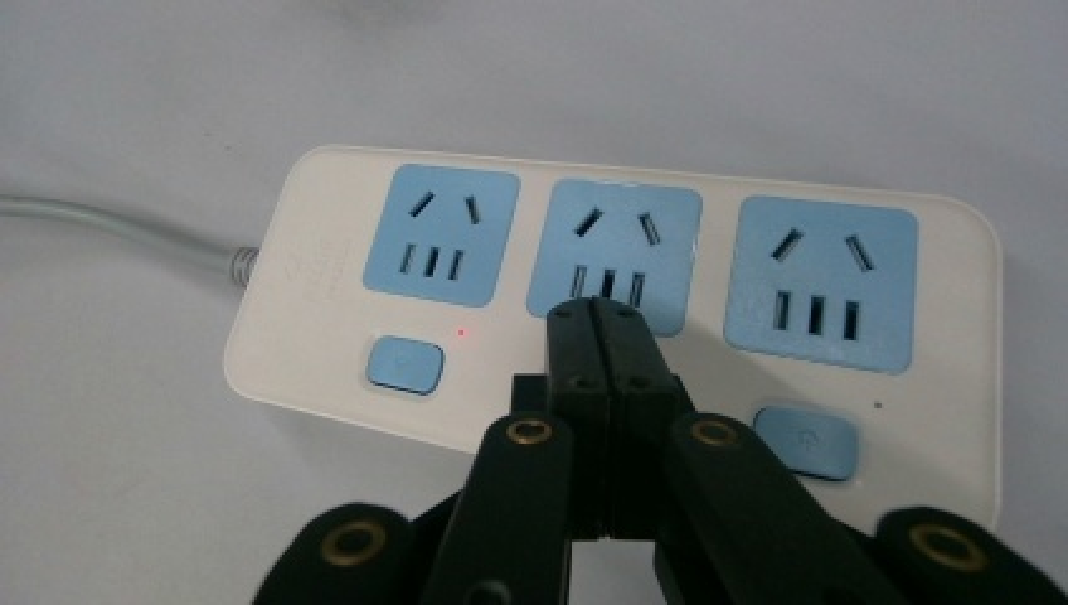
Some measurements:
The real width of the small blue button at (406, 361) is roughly 1.1 centimetres.
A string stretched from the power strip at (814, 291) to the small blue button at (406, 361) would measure 8.7 centimetres.
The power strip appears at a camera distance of 10.8 centimetres.
